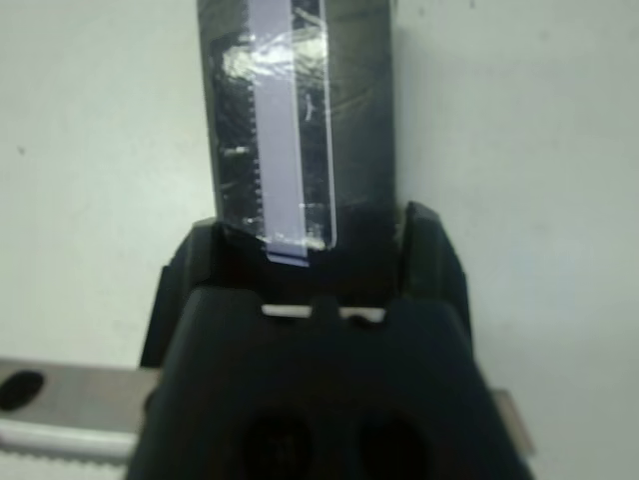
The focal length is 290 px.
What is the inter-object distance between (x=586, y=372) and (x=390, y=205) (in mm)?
87

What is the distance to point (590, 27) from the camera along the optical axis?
102mm

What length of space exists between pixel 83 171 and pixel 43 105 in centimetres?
3.8

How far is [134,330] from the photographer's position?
11.0 cm

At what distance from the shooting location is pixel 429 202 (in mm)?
103

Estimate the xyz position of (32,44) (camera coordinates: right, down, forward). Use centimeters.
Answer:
(-12.4, -9.0, 12.9)

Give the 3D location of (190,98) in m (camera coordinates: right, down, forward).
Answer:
(-0.045, -0.057, 0.118)

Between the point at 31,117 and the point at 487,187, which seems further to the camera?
the point at 31,117

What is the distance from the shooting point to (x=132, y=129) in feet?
0.390

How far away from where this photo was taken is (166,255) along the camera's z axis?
4.40 inches

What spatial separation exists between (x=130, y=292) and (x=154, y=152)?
5.5 cm

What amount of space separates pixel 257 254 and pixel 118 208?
66 mm

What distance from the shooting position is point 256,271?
91mm

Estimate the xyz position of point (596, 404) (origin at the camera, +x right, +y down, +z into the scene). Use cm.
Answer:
(9.7, 5.3, 9.3)

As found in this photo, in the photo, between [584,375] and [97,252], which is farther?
[97,252]

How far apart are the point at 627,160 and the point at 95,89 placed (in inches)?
8.04

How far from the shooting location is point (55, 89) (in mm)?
125

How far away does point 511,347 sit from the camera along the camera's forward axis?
0.097 metres

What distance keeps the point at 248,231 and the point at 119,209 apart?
0.062 meters

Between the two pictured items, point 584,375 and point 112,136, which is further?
point 112,136

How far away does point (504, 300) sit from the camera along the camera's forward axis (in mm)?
98
